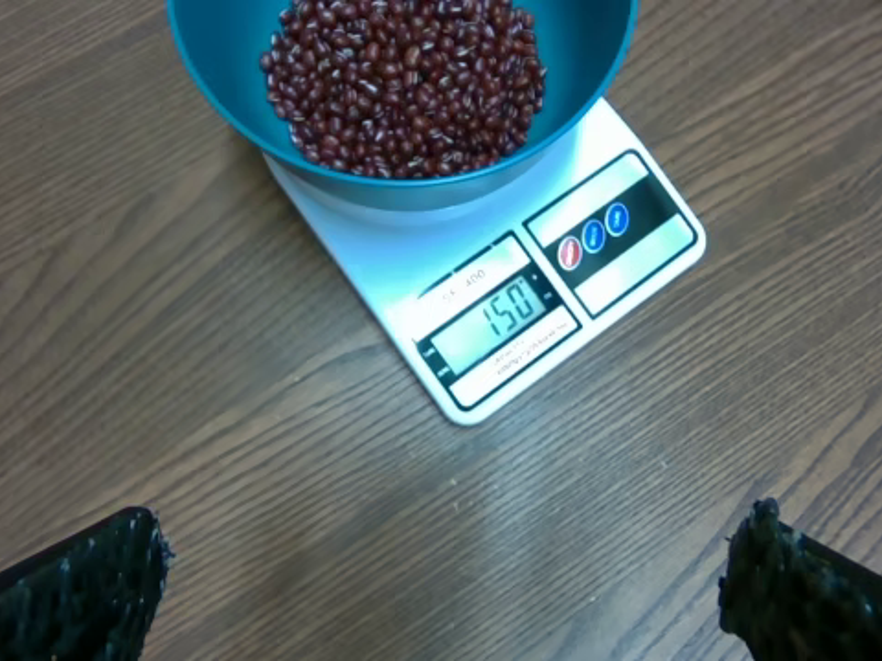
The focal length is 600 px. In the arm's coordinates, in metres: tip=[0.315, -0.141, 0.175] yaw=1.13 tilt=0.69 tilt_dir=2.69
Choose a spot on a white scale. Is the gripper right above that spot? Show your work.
White scale: at (497, 281)
Going straight down, the gripper lands at: (447, 499)
Error right in the picture ~ 0.021 m
Error up in the picture ~ 0.097 m
Picture right, in the arm's axes = (cos(yaw), sin(yaw)) = (cos(1.13), sin(1.13)) = (0.427, 0.904)
Picture up, in the arm's axes = (-sin(yaw), cos(yaw)) = (-0.904, 0.427)
Move = error right * picture right + error up * picture up = 0.021 * (0.427, 0.904) + 0.097 * (-0.904, 0.427) = (-0.079, 0.060) m
Target = tip + move = (0.315, -0.141) + (-0.079, 0.060) = (0.236, -0.081) m
Distance to move = sqrt((-0.079)**2 + 0.060**2) = 0.099 m
Lined up (within 0.02 m)? 0.099 >= 0.02, so no
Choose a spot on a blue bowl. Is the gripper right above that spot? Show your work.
Blue bowl: at (223, 28)
Going straight down, the gripper lands at: (447, 499)
Error right in the picture ~ -0.092 m
Error up in the picture ~ 0.181 m
Picture right, in the arm's axes = (cos(yaw), sin(yaw)) = (cos(1.13), sin(1.13)) = (0.427, 0.904)
Picture up, in the arm's axes = (-sin(yaw), cos(yaw)) = (-0.904, 0.427)
Move = error right * picture right + error up * picture up = -0.092 * (0.427, 0.904) + 0.181 * (-0.904, 0.427) = (-0.203, -0.006) m
Target = tip + move = (0.315, -0.141) + (-0.203, -0.006) = (0.112, -0.147) m
Distance to move = sqrt((-0.203)**2 + (-0.006)**2) = 0.203 m
Lined up (within 0.02 m)? 0.203 >= 0.02, so no
